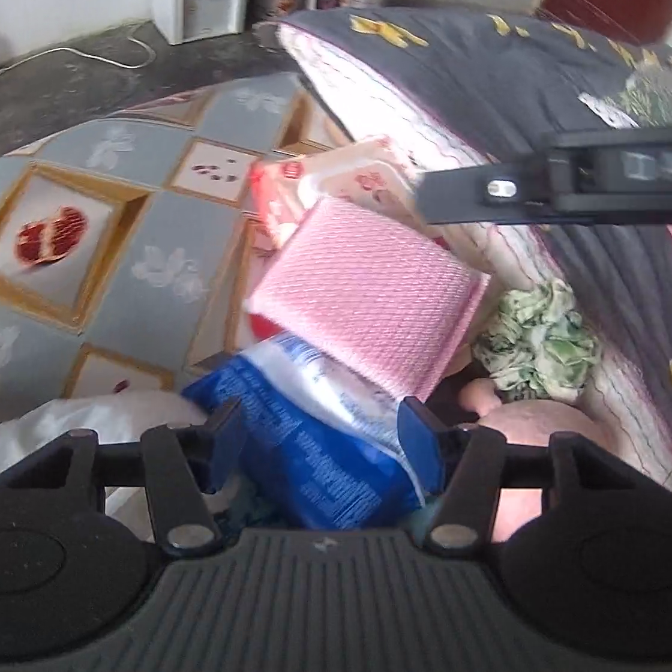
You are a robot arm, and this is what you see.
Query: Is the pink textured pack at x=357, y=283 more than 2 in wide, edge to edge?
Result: yes
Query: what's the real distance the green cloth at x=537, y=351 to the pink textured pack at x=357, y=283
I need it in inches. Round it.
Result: 5 in
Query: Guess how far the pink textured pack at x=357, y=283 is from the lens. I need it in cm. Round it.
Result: 23 cm
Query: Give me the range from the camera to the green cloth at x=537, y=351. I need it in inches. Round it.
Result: 10 in
